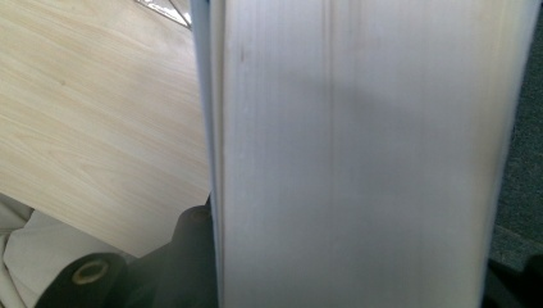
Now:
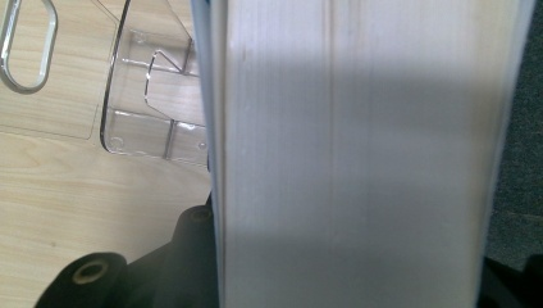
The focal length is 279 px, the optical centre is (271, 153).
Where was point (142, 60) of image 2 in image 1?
out of view
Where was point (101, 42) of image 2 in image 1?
out of view
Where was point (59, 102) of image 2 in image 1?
out of view
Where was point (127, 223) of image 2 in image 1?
[139, 83]
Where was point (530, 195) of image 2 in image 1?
[509, 210]
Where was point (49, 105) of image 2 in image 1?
out of view
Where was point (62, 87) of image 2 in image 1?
out of view
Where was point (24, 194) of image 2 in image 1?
[44, 25]
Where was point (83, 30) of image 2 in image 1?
out of view
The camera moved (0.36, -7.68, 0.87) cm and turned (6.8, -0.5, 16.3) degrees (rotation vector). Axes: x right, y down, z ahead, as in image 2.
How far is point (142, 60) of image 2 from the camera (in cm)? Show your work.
Match in image 1: out of view, so can't triangulate
Depth by eye ≈ 32.1 cm
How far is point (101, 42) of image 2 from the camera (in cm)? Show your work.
Match in image 1: out of view, so can't triangulate
Depth by eye ≈ 32.4 cm
